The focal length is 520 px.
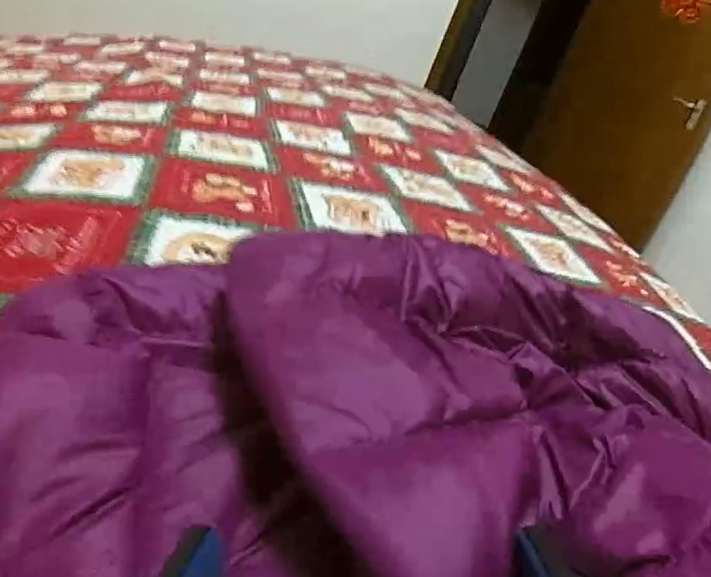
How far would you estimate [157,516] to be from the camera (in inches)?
4.43

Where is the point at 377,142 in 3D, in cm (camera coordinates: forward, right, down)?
(54.9, 2.3, -16.0)

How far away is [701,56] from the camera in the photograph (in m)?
1.672

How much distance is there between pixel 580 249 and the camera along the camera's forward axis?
48.1 cm

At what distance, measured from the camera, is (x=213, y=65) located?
737 mm

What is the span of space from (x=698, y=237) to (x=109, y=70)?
2058 millimetres

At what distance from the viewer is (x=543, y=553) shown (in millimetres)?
90

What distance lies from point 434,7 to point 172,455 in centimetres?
220.2

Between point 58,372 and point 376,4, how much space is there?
2.092 meters

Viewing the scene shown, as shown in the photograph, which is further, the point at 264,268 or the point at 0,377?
the point at 264,268

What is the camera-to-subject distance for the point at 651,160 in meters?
1.930

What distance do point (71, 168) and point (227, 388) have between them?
0.252m

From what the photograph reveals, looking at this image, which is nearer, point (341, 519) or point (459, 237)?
point (341, 519)

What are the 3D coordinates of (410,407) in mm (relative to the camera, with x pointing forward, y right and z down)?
(136, 15, 32)

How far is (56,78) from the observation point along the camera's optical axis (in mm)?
533

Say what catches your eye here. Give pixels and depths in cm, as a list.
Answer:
- purple padded jacket (345, 418): 12.6 cm
- open wooden door (655, 66): 189.9 cm

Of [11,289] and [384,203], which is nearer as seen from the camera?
[11,289]

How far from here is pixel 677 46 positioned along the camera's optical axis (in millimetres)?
1781
